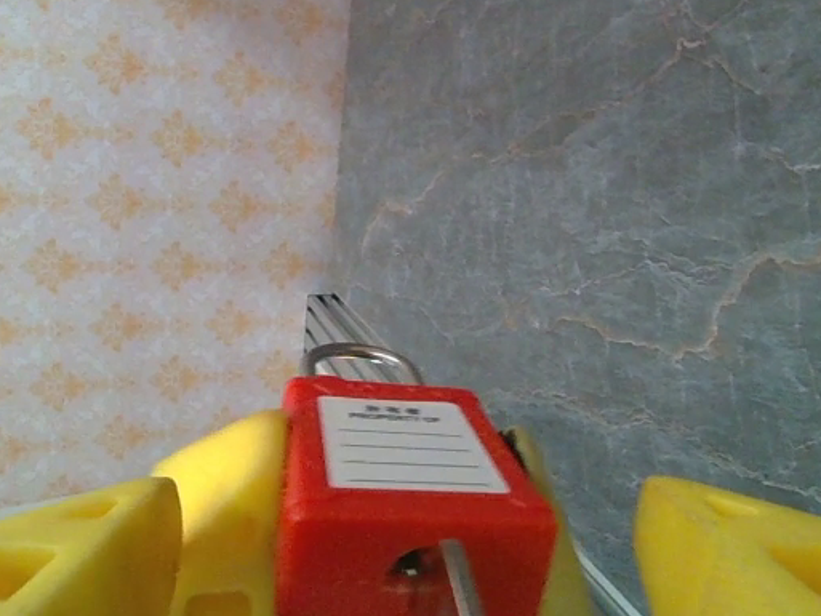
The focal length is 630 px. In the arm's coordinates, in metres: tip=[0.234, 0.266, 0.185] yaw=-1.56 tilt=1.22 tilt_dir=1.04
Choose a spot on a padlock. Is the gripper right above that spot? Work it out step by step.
Padlock: at (412, 527)
Where the gripper would land: (410, 506)
Gap right in the image ≈ 0.010 m
Gap up in the image ≈ 0.001 m
Image right, in the arm's axes = (cos(yaw), sin(yaw)) = (cos(-1.56), sin(-1.56)) = (0.011, -1.000)
Image up, in the arm's axes = (-sin(yaw), cos(yaw)) = (1.000, 0.011)
Move = gap right × image right + gap up × image up = 0.010 × (0.011, -1.000) + 0.001 × (1.000, 0.011) = (0.001, -0.010) m
New position = tip + move = (0.234, 0.266) + (0.001, -0.010) = (0.235, 0.256) m
Distance to move = √(0.001² + (-0.010)²) = 0.010 m
Lined up (within 0.02 m)? 0.010 < 0.02, so yes
